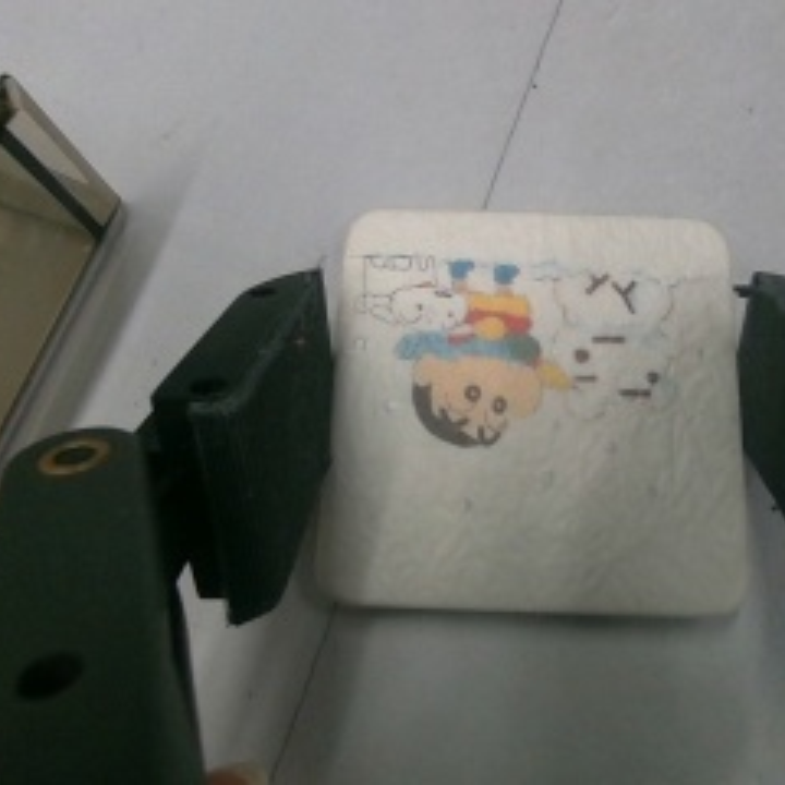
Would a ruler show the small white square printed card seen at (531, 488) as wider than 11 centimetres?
nope

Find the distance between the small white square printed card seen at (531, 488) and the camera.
3.5 inches

